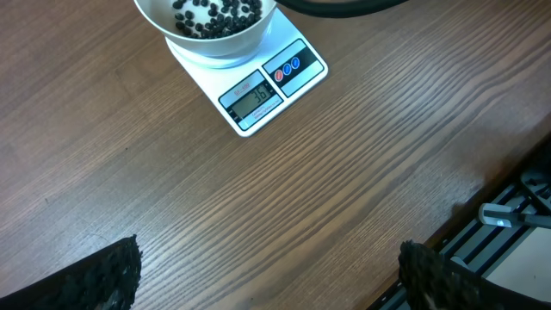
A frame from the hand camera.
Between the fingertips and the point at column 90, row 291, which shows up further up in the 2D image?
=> The fingertips
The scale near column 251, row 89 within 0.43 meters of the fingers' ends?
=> Yep
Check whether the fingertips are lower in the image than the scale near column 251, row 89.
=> Yep
